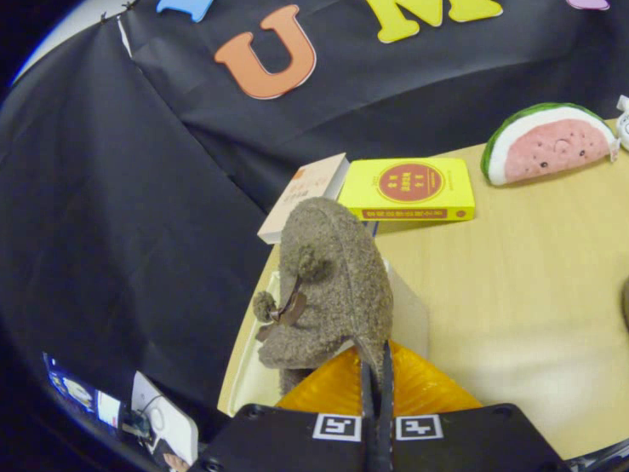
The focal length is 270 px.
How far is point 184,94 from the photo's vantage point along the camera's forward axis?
867 millimetres

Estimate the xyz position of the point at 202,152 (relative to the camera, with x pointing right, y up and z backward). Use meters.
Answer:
(-0.471, 0.362, -0.986)

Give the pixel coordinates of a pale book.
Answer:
(304, 195)

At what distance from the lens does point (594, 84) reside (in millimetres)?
331

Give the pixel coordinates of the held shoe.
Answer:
(329, 284)

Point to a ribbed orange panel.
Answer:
(423, 391)

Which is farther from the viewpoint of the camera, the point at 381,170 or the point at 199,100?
the point at 199,100

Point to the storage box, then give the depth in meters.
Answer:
(408, 310), 0.288 meters

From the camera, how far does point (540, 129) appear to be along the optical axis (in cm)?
33.1

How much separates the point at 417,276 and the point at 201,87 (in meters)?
1.03

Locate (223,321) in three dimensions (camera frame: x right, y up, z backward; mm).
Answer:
(-384, -385, -1009)

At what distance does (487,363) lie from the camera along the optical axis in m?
0.26

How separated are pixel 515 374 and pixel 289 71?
968mm

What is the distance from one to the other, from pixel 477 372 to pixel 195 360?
1.02 m

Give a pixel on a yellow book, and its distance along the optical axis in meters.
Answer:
(408, 189), 0.492 meters

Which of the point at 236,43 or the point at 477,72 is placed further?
the point at 236,43

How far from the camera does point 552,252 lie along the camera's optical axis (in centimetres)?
30.1

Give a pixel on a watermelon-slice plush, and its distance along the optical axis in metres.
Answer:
(549,144), 0.331 metres

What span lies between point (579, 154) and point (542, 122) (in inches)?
4.23

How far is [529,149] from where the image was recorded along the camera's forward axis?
35.8 cm

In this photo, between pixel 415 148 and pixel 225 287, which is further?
pixel 225 287

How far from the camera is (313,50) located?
2.050 ft

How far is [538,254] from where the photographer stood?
0.32 m
